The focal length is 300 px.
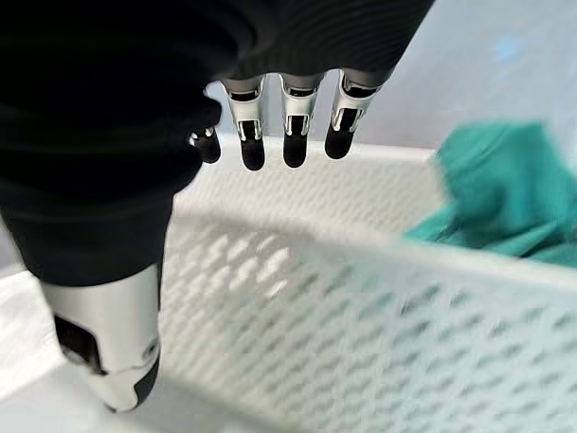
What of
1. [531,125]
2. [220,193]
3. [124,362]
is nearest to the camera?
[124,362]

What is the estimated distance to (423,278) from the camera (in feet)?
0.362

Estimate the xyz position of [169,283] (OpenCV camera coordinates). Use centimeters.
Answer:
(-6.4, 3.6, 15.4)

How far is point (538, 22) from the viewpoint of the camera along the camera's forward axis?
0.318 metres

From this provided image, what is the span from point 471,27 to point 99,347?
436mm

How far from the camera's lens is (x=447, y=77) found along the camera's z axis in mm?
364

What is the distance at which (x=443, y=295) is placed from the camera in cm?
11.0

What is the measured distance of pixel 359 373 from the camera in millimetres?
128

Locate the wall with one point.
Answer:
(362, 311)

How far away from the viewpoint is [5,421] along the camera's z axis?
0.576 ft

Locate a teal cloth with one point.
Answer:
(512, 197)

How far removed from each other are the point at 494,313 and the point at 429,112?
329mm

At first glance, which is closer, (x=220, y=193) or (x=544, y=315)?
(x=544, y=315)

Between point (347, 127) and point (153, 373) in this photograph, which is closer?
point (153, 373)

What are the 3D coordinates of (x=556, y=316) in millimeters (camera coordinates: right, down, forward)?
(91, 34, 105)

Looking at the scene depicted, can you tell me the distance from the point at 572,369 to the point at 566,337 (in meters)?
0.014

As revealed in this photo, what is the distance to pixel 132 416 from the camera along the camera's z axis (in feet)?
0.570

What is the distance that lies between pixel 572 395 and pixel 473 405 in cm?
3.3

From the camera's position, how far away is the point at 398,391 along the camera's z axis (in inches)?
4.93
